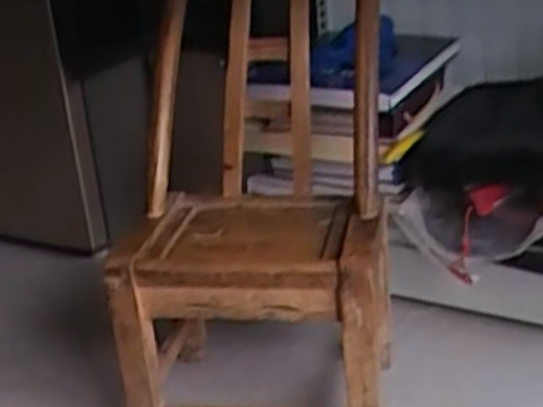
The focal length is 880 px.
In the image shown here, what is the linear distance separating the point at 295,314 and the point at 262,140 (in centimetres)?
39.5

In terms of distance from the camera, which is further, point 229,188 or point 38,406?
point 38,406

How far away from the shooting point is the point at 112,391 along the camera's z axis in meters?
1.444

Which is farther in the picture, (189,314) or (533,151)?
(533,151)

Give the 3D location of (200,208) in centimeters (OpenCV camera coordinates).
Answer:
(-10.7, 0.8, 133.8)

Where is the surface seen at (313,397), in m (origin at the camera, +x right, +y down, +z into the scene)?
(0.068, 0.318, 1.433)

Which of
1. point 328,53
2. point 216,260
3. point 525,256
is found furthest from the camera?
point 328,53

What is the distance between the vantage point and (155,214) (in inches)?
52.55

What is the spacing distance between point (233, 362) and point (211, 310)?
28.3 centimetres

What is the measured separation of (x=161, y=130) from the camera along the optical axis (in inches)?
47.38

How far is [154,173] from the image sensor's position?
4.135ft

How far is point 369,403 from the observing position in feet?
4.040

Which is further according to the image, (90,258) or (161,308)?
(90,258)

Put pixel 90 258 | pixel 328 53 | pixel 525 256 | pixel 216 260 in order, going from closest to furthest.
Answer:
pixel 216 260 → pixel 525 256 → pixel 328 53 → pixel 90 258

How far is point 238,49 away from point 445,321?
63.3 cm

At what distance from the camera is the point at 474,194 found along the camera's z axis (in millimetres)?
1392

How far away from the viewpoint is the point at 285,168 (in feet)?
5.187

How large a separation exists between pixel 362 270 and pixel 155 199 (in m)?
0.355

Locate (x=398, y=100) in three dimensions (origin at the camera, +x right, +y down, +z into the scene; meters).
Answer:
(0.202, -0.163, 1.404)

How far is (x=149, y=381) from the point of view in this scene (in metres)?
1.292

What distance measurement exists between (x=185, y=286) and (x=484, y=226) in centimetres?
50.6

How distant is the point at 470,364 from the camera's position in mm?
1423

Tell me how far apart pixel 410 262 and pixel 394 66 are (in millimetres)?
334
